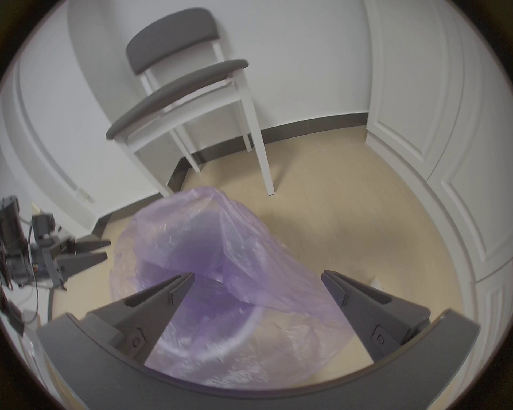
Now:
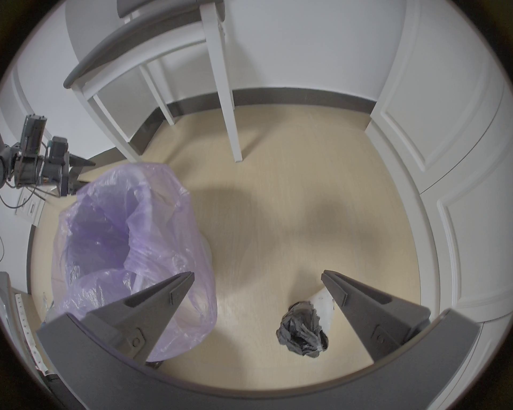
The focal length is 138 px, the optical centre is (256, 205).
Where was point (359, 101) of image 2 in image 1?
[353, 117]
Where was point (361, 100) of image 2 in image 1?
[355, 116]
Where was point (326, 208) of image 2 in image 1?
[355, 217]
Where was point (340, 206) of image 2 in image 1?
[366, 213]
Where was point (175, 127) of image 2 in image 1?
[202, 174]
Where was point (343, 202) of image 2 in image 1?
[368, 209]
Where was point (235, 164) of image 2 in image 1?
[269, 198]
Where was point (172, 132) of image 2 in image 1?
[200, 178]
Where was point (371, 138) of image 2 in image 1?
[372, 146]
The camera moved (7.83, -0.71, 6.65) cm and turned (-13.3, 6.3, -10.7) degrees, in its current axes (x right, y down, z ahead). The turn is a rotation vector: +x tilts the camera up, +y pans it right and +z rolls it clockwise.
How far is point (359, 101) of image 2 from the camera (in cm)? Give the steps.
Match in image 1: (353, 117)
Lens distortion: too large to triangulate
Depth by eye ≈ 54.7 cm
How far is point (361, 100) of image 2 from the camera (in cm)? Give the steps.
Match in image 1: (355, 116)
Lens distortion: too large to triangulate
Depth by eye ≈ 53.8 cm
